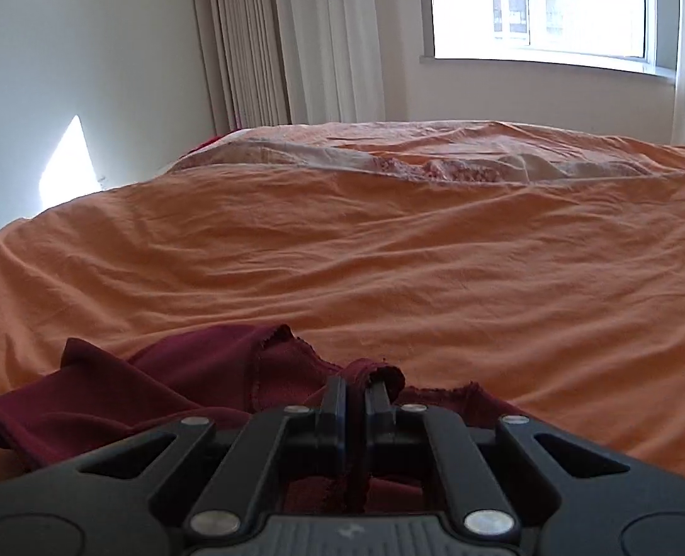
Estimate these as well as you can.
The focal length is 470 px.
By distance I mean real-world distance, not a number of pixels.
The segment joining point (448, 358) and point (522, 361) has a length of 0.06m.
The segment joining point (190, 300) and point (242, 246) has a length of 0.10m.
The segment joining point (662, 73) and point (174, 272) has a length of 2.74m.
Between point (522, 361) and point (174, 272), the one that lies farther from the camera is point (174, 272).
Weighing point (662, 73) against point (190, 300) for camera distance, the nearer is point (190, 300).
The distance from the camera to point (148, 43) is 2.19m.
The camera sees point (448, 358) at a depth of 0.37m.
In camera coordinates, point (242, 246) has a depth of 0.55m.
